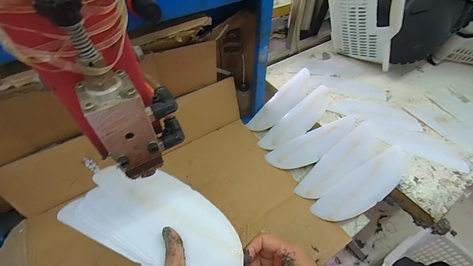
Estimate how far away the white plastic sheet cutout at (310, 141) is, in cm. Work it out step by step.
Edge pixels: (267, 161), (354, 119)
True span ≈ 23.0 cm
Apparent span = √((354 − 267)² + (161 − 119)²) = 97 px
Focal length ≈ 230 px
Distance = focal length × true span ÷ apparent span = 230 × 23.0 ÷ 97 = 54.5 cm
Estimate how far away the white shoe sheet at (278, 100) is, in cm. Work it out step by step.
Edge pixels: (248, 129), (309, 72)
True span ≈ 22.6 cm
Apparent span = √((309 − 248)² + (129 − 72)²) = 83 px
Distance = focal length × true span ÷ apparent span = 230 × 22.6 ÷ 83 = 62.6 cm
